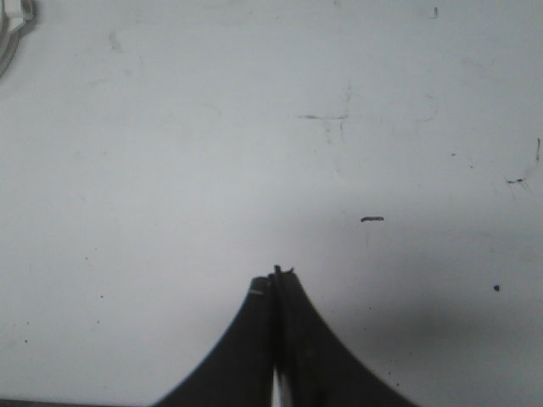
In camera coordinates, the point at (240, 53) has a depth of 299 millimeters.
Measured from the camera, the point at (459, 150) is 287 millimeters away.
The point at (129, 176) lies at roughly 299 millimeters from the camera.
